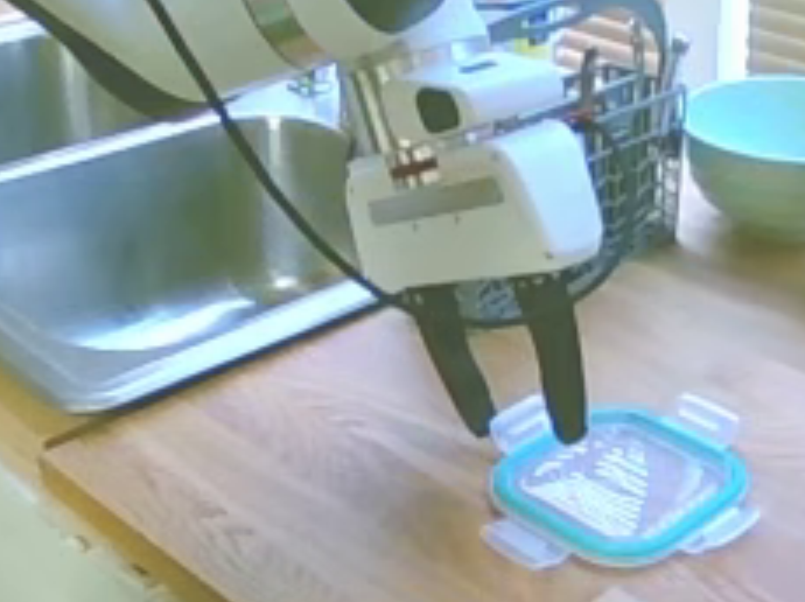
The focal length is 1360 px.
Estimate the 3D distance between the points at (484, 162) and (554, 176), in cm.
4.0
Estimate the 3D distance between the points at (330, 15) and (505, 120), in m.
0.11
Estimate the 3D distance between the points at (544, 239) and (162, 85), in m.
0.20
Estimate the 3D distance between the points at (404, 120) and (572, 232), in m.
0.11
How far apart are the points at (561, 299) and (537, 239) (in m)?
0.06
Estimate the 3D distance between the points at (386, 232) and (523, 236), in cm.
13.7
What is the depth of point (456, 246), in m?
0.75
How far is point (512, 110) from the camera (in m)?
0.69
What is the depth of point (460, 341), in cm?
81.6
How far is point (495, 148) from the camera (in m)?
0.68
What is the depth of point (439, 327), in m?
0.81
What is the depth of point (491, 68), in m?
0.71
